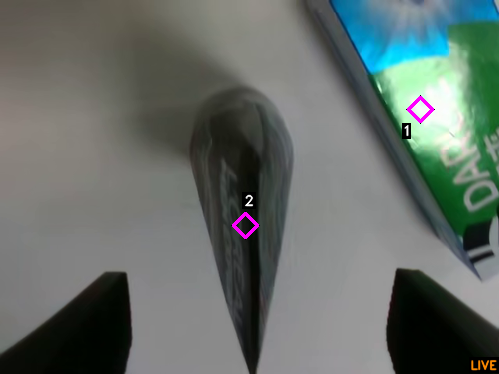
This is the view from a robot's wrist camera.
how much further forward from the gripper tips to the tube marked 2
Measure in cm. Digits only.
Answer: 1.7
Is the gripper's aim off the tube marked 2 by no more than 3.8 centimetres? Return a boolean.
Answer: true
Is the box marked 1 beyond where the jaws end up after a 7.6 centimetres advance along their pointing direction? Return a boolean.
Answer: true
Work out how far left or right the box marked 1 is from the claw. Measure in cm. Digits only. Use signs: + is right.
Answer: +7.0
